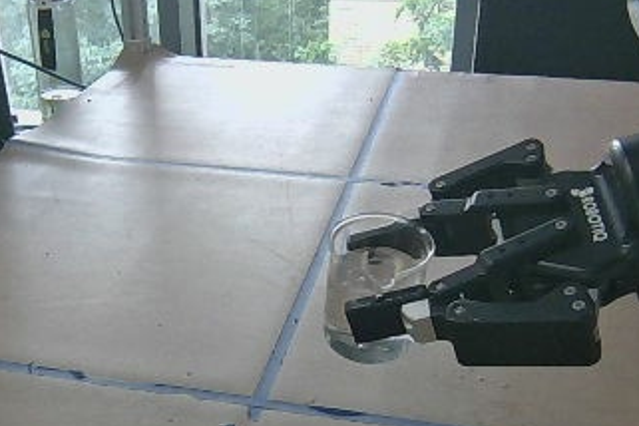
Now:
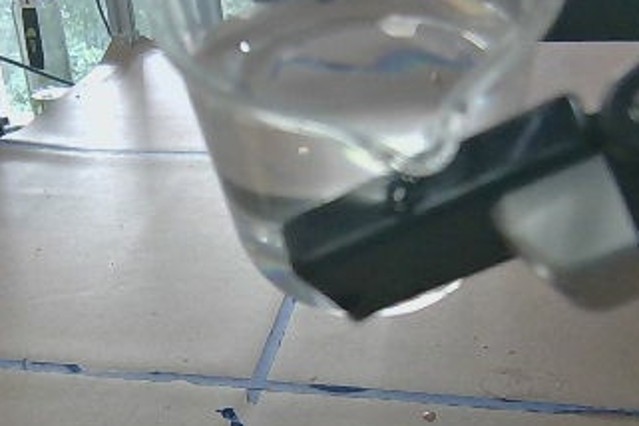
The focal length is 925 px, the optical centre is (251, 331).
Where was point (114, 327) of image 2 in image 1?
[119, 336]
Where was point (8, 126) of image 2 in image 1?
[17, 125]
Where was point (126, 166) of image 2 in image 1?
[135, 174]
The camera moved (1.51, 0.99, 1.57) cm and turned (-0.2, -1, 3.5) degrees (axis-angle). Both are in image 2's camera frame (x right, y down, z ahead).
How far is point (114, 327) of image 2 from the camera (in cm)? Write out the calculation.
Match in image 1: (119, 336)
Lens distortion: small
Corrected for the turn = (119, 336) rotated by (0.2, 1, -3.5) degrees = (136, 340)
Shift in x = 136 − 114 = 22 px
Pixels from centre = 136 − 251 = -115 px
Depth = (focal length × move right − pixels from centre × move ahead) ÷ shift = (925 × 1.51 − (-115) × 1.57) ÷ 22 = (1396.75 − (-180.55)) ÷ 22 = 1577.3 ÷ 22 = 71.7 cm
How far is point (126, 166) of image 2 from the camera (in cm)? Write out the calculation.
Match in image 1: (135, 174)
Lens distortion: small
Corrected for the turn = (135, 174) rotated by (0.2, 1, -3.5) degrees = (142, 178)
Shift in x = 142 − 126 = 16 px
Pixels from centre = 142 − 251 = -109 px
Depth = (focal length × move right − pixels from centre × move ahead) ÷ shift = (925 × 1.51 − (-109) × 1.57) ÷ 16 = (1396.75 − (-171.13)) ÷ 16 = 1567.88 ÷ 16 = 98.0 cm
